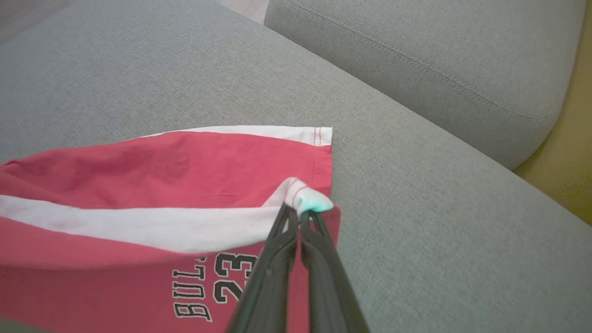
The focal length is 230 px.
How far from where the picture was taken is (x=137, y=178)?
0.20 metres

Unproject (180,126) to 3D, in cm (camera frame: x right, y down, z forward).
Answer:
(-12.2, -6.1, 23.8)

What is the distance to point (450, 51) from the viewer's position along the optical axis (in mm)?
342

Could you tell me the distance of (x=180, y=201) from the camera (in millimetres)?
198

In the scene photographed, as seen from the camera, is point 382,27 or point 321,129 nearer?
point 321,129

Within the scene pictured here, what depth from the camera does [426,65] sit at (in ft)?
1.15

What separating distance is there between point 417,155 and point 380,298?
0.15 meters

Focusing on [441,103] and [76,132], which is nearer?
[76,132]

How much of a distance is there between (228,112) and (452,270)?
0.26m

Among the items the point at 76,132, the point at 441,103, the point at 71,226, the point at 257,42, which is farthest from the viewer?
the point at 441,103

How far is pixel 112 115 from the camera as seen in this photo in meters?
0.24

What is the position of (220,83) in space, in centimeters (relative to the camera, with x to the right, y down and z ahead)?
(-8.9, -11.9, 26.6)

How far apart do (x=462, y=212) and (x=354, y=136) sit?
5.03 inches

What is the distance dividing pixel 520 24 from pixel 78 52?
26.55 inches

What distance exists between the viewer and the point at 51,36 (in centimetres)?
31.0

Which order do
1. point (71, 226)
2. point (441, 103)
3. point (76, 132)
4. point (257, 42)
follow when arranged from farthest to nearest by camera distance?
point (441, 103) > point (257, 42) > point (76, 132) > point (71, 226)

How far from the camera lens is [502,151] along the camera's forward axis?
0.36 metres

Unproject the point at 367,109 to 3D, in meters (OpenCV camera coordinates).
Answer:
(0.083, -0.088, 0.266)

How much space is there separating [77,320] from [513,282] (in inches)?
13.74

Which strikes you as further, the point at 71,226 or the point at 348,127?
the point at 348,127

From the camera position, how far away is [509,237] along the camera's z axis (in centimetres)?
20.7

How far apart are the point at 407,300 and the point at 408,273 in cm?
2.1

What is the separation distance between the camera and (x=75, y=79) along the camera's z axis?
0.877 ft
